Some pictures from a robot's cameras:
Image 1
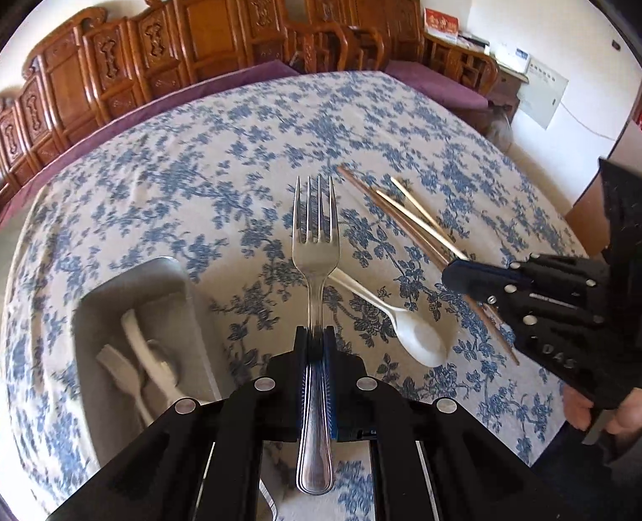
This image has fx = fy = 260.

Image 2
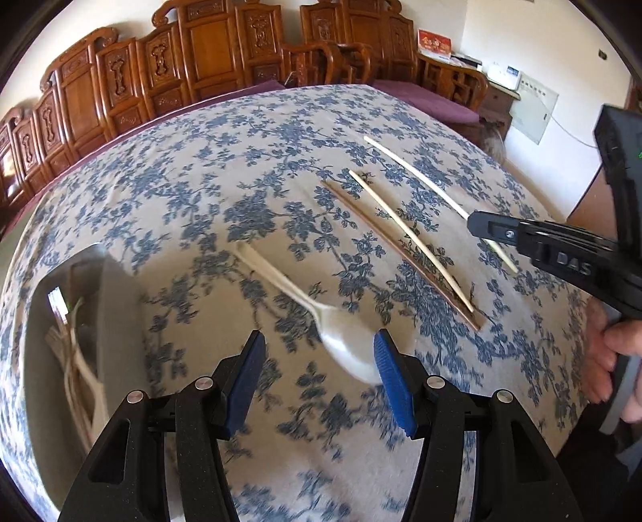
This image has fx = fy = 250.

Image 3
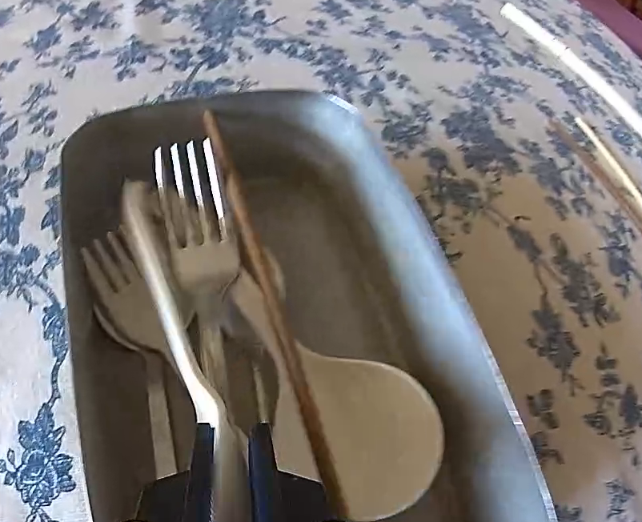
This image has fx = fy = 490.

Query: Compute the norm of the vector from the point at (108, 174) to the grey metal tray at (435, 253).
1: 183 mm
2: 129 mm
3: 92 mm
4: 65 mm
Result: 2
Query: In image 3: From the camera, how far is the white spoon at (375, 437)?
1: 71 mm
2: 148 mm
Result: 2
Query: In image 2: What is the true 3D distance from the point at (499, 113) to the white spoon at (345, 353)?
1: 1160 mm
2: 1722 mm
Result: 2
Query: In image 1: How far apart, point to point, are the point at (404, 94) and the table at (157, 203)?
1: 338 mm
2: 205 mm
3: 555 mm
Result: 3
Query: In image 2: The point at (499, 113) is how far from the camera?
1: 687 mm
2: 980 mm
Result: 2
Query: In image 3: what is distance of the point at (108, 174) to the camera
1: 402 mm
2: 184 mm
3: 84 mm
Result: 2
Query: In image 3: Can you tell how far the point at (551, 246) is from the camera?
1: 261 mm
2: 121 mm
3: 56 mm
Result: 1
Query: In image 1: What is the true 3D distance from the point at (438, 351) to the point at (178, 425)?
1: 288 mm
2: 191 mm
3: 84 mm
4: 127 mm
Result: 2
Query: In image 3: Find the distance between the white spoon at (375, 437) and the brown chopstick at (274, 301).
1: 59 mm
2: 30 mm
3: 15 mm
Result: 1
